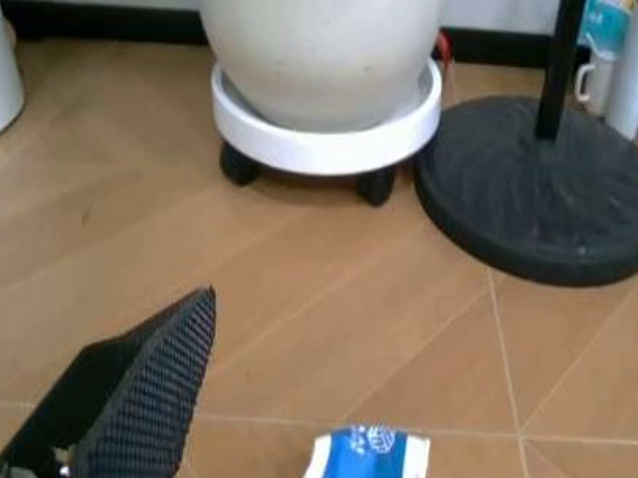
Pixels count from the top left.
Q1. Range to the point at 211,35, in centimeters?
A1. About 79.4 centimeters.

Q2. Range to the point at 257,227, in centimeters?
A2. Roughly 78.8 centimeters.

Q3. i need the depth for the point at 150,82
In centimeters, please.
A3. Estimated at 112.9 centimeters.

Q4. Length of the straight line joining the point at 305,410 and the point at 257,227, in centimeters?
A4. That's roughly 28.6 centimeters.

